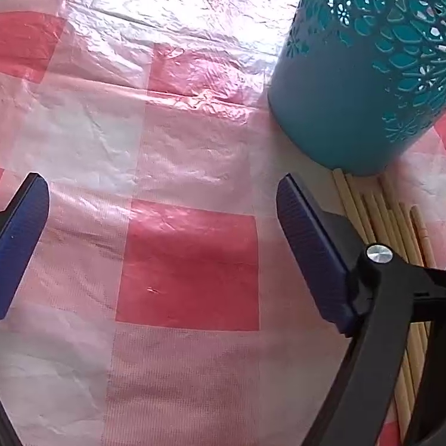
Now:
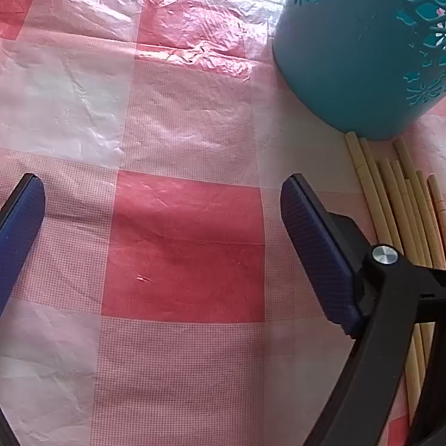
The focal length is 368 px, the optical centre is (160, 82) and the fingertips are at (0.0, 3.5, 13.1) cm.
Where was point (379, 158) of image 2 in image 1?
[364, 191]
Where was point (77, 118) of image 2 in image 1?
[95, 154]
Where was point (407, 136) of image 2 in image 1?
[391, 172]
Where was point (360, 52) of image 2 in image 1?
[343, 97]
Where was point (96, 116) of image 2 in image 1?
[112, 152]
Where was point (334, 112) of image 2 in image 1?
[322, 151]
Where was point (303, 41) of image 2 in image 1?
[295, 88]
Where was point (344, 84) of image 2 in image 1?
[330, 126]
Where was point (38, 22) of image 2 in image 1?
[60, 69]
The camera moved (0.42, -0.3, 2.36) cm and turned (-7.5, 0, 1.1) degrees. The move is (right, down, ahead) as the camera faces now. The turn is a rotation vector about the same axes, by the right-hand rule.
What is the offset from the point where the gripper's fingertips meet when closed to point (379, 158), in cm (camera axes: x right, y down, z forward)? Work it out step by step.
Same point in image 1: (364, 191)
Lens distortion: too large to triangulate
Estimated depth ≈ 16.2 cm
Right of the camera ≈ 11.2 cm
Down from the camera ≈ 3.9 cm
From the fingertips = (right, down, depth) - fingertips = (11.2, 3.9, 16.2) - (0.0, 3.5, 13.1) = (11.2, 0.4, 3.1) cm
Between the fingers? no
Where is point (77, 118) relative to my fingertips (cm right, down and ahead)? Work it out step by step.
Same point in image 1: (95, 154)
Lens distortion: small
Corrected for the turn = (95, 154) rotated by (7.5, 0, -1.1) degrees = (97, 106)
Disparity in x = 97 - 77 = 20 px
Pixels from centre = 97 - 160 = -63 px
Depth = (focal length * move right - pixels from centre * move ahead) / disparity = (368 * 0.42 - (-63) * 2.36) / 20 = (154.56 - (-148.68)) / 20 = 303.24 / 20 = 15.2 cm
Right of the camera = (x - centre x) * depth / focal length = (77 - 160) * 15.2 / 368 = -3.4 cm
Down from the camera = (y - centre y) * depth / focal length = (118 - 82) * 15.2 / 368 = 1.5 cm
From the fingertips = (right, down, depth) - fingertips = (-3.4, 1.5, 15.2) - (0.0, 3.5, 13.1) = (-3.4, -2.0, 2.1) cm
Between the fingers? no
